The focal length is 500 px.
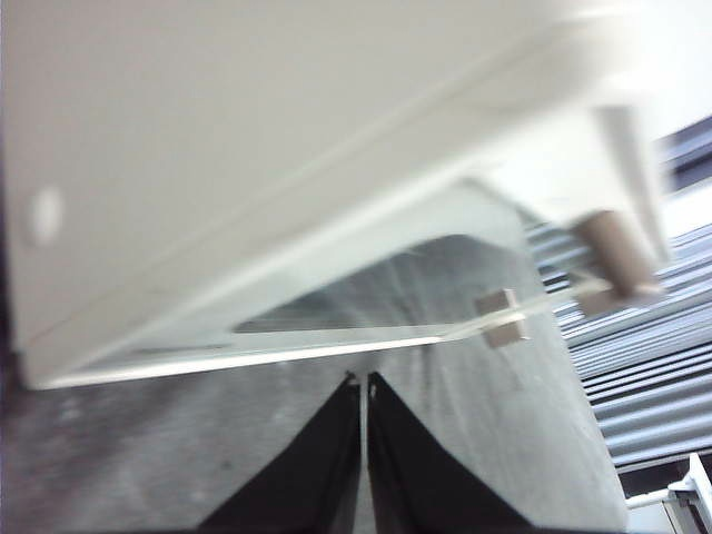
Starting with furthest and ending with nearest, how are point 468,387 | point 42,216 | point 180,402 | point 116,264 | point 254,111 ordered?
1. point 468,387
2. point 180,402
3. point 42,216
4. point 116,264
5. point 254,111

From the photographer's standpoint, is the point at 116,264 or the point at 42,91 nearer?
the point at 116,264

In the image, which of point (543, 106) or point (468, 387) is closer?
point (543, 106)

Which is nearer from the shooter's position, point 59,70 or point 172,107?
point 172,107

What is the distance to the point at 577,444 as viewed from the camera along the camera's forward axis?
0.742 m

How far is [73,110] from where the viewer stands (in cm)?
15.2

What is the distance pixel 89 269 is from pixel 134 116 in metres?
0.044

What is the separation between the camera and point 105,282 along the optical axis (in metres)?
0.137

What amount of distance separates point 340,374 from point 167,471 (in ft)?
0.475

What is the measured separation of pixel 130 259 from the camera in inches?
5.15

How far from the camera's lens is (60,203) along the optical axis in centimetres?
15.2

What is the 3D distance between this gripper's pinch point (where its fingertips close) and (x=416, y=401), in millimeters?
294

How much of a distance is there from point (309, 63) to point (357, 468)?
8.3 cm

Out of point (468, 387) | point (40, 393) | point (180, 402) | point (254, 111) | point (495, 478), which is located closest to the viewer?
point (254, 111)

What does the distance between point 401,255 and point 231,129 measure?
0.056 meters

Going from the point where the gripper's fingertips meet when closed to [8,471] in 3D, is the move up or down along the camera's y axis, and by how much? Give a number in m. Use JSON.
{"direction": "down", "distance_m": 0.042}

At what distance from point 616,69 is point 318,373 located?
274 millimetres

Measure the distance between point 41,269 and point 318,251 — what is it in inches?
3.85

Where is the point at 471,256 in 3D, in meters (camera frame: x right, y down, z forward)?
(0.036, -0.004, 0.171)

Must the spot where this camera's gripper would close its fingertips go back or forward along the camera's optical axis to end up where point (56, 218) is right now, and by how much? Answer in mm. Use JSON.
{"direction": "forward", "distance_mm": 20}

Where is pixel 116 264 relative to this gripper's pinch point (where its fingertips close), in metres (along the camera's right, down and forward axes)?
(-0.065, -0.028, 0.001)

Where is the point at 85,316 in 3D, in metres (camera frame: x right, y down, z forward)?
(-0.078, 0.014, 0.141)

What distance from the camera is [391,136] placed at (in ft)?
0.303

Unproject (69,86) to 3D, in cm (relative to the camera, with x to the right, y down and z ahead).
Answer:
(-9.0, -5.5, 15.5)

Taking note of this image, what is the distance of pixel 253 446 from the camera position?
0.849 feet

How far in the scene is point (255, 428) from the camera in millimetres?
264

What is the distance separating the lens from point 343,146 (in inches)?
3.83
